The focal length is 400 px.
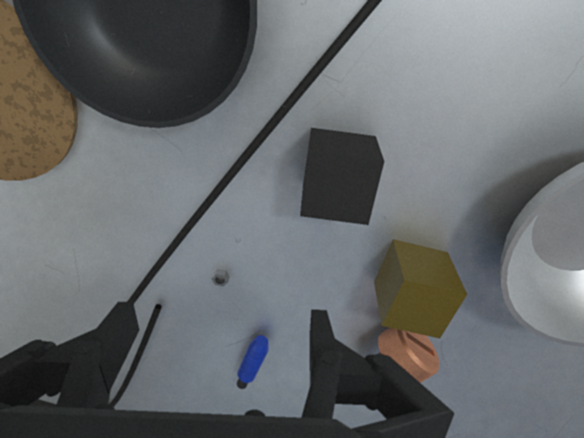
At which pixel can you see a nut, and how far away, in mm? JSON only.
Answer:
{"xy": [218, 280], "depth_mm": 264}

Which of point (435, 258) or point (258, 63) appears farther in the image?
point (435, 258)

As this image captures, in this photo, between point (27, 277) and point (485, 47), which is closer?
point (485, 47)

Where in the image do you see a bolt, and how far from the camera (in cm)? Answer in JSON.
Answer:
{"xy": [410, 352], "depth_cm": 24.4}

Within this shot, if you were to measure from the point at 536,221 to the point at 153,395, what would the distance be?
0.31m

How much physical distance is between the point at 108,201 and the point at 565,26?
25.0 cm

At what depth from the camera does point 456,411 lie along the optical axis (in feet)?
1.05

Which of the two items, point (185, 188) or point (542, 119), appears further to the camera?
point (185, 188)

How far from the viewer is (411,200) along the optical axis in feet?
0.75

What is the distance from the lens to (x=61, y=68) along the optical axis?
0.18 m

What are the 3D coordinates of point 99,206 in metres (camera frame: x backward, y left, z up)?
(-0.243, 0.116, 0.007)

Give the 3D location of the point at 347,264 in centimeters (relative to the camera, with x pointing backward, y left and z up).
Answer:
(-25.3, -3.5, -2.8)

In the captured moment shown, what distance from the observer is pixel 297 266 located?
0.842 feet

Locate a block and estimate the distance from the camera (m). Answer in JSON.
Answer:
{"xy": [418, 289], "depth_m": 0.211}

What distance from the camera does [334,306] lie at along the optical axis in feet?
0.89

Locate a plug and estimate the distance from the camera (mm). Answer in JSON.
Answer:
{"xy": [252, 361], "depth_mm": 284}

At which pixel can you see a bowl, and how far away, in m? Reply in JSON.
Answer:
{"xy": [143, 53], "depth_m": 0.192}

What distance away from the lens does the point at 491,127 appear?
0.20m

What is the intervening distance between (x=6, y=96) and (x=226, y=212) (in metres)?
0.13

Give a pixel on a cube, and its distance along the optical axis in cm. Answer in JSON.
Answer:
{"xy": [341, 176], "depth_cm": 18.5}

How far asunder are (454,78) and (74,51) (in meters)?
0.18

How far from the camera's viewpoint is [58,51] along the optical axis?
0.580 ft

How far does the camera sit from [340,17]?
182 millimetres
